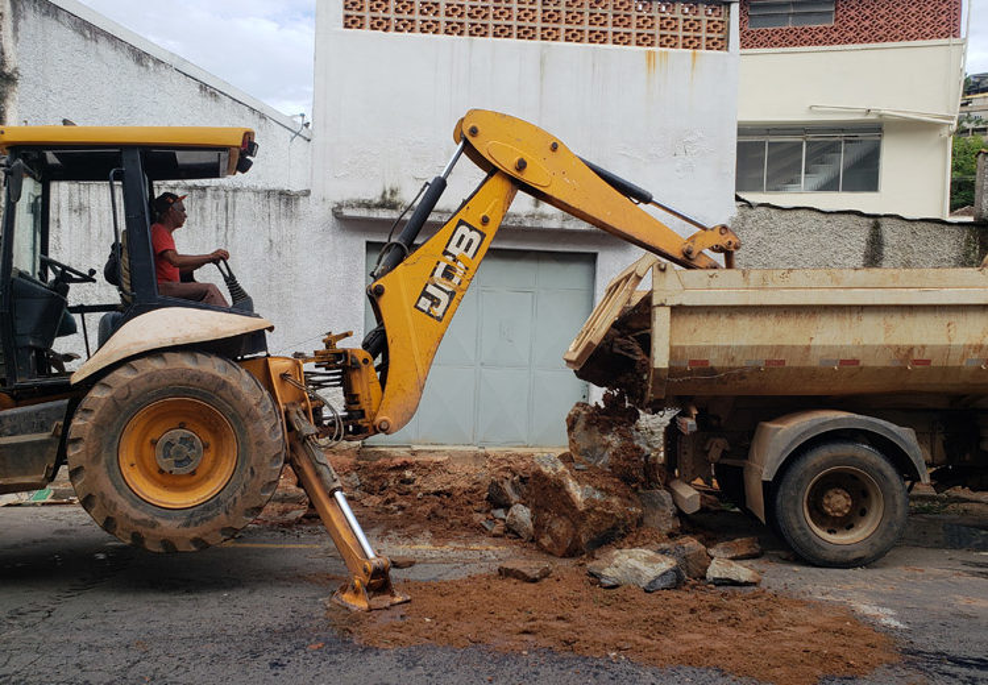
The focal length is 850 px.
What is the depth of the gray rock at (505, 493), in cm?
675.4
